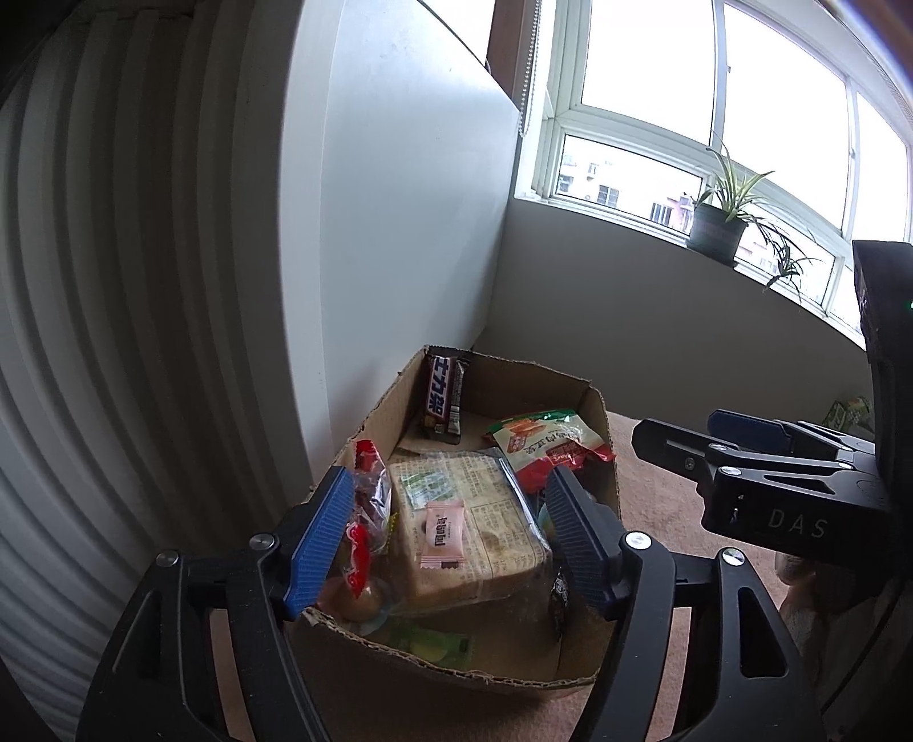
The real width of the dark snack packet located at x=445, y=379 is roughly 31 mm.
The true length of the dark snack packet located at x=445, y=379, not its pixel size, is 76 mm.
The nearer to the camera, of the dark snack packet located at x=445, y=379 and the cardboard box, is the cardboard box.
